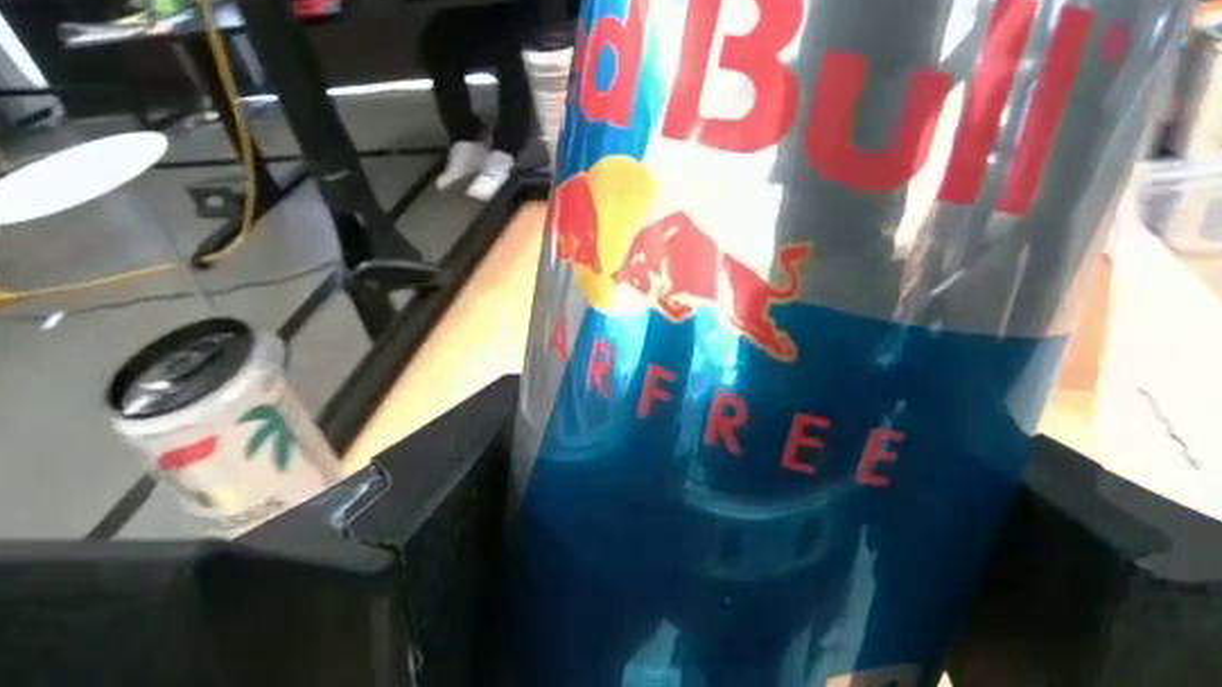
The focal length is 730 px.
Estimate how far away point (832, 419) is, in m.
0.062
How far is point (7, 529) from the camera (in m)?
1.674
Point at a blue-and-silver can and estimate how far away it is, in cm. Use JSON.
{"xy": [836, 213], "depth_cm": 5.9}
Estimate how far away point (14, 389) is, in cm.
214.7
